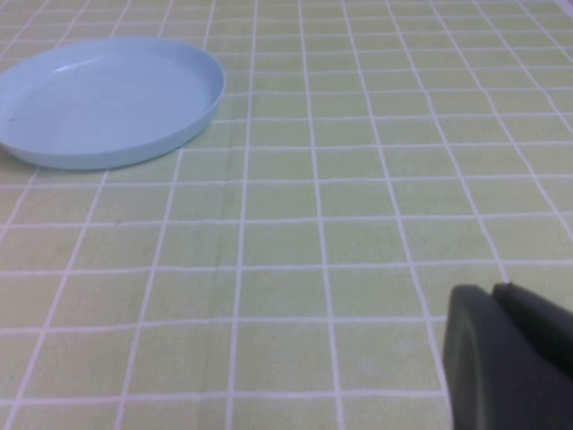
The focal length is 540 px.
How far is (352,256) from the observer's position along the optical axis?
31.4cm

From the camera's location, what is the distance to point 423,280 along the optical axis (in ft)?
0.981

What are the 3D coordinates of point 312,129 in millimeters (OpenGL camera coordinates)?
(22, 75, -418)

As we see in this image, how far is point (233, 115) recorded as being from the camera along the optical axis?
0.437 m

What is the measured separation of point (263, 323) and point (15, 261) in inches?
6.03

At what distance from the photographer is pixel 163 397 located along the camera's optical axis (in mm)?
249

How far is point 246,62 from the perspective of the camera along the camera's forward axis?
0.511m

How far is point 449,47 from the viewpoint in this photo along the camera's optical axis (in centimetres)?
52.4

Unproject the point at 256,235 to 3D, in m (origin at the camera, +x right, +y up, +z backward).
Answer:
(-0.017, -0.005, -0.329)

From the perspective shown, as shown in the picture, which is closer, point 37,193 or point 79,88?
point 37,193

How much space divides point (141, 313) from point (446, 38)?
0.415 metres

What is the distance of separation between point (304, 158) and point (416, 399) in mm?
198

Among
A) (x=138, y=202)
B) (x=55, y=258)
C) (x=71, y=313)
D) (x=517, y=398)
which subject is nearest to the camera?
(x=517, y=398)

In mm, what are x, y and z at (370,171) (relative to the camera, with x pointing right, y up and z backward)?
(59, 38, -376)

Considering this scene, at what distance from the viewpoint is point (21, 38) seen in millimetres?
565

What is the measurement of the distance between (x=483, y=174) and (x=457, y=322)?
0.283 meters

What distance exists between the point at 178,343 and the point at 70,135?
0.725 feet

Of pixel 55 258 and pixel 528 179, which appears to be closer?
pixel 55 258

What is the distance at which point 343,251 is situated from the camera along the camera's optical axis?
0.317m

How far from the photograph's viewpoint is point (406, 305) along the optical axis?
11.25 inches

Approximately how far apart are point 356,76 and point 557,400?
44.4 cm

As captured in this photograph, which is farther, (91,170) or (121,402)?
(91,170)

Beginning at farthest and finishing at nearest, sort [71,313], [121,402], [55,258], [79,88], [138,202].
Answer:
1. [79,88]
2. [138,202]
3. [55,258]
4. [71,313]
5. [121,402]
